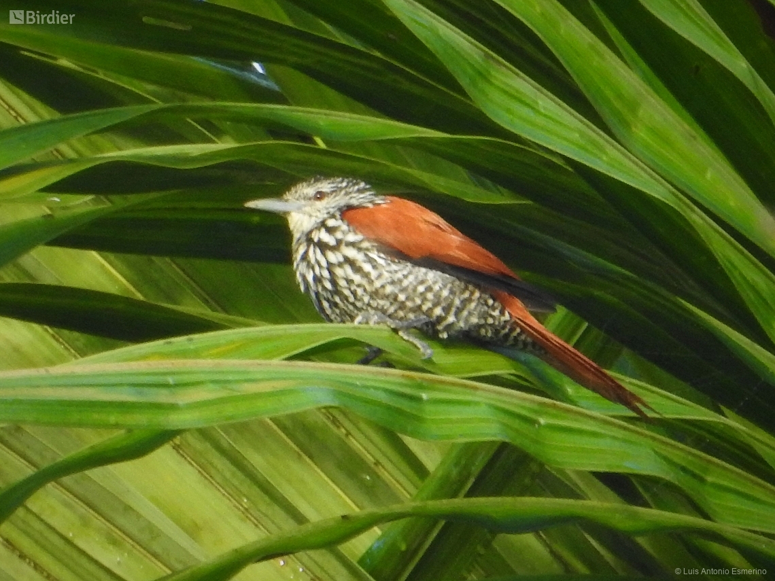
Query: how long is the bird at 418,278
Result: approximately 19.0 centimetres
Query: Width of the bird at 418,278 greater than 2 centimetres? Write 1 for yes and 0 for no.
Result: 1
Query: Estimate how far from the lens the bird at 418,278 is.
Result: approximately 58.2 centimetres
